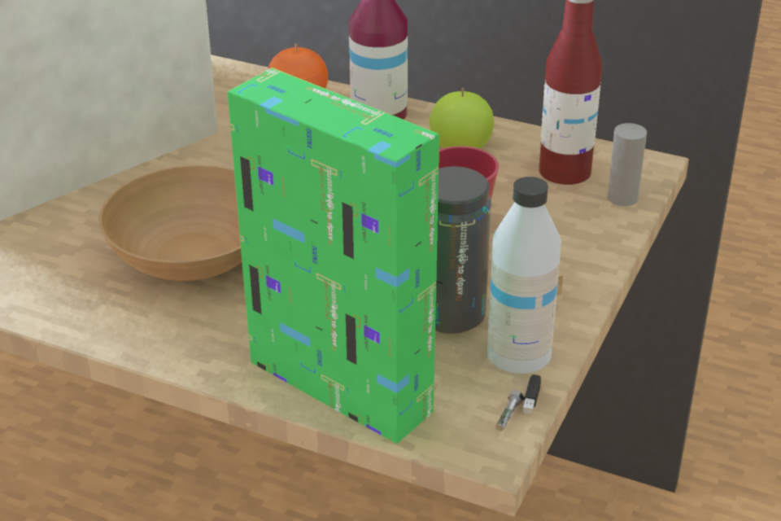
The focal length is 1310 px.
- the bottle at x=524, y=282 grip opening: 5.9 centimetres
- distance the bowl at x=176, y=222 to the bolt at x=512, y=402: 44.5 centimetres
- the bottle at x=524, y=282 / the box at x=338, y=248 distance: 18.6 centimetres
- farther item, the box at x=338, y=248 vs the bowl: the bowl
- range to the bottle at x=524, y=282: 115.1 centimetres
